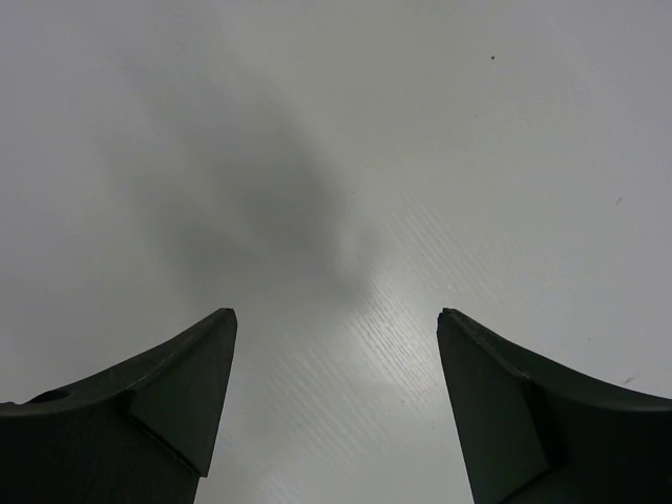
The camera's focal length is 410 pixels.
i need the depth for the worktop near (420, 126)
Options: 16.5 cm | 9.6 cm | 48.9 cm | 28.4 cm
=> 28.4 cm
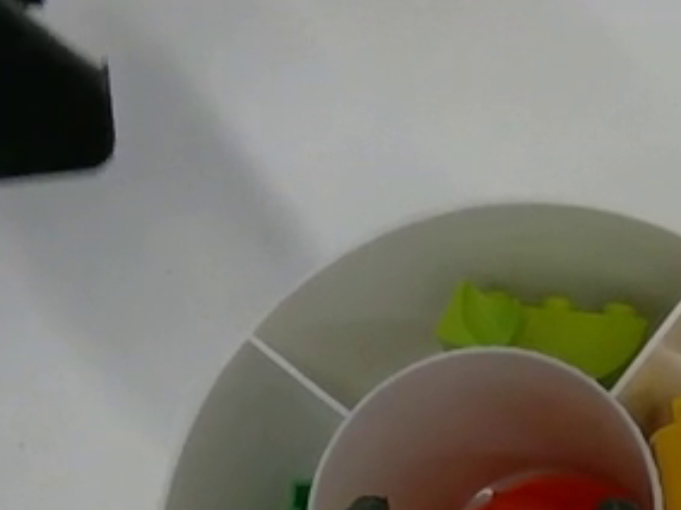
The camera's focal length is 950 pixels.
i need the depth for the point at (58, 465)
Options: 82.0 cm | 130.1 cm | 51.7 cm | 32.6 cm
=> 32.6 cm
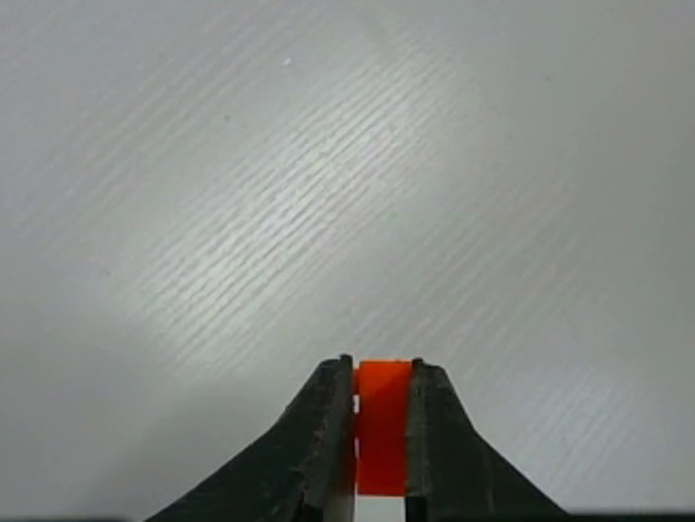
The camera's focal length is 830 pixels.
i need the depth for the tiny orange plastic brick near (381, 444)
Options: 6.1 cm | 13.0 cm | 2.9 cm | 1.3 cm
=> 13.0 cm
